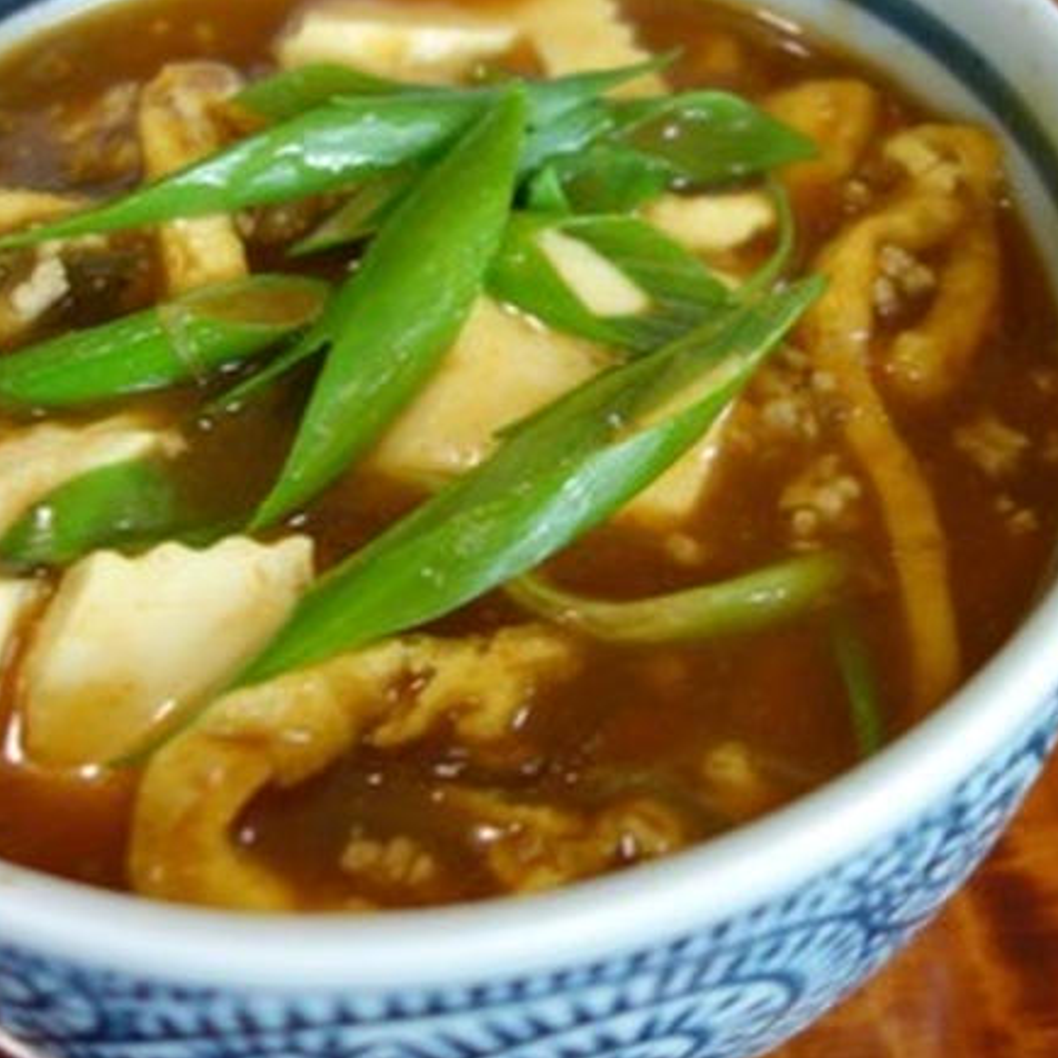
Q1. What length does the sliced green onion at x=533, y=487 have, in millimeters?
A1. 71mm

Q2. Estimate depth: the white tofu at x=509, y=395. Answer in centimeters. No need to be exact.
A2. 35cm

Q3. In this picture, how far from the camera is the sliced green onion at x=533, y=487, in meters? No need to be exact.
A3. 0.33m

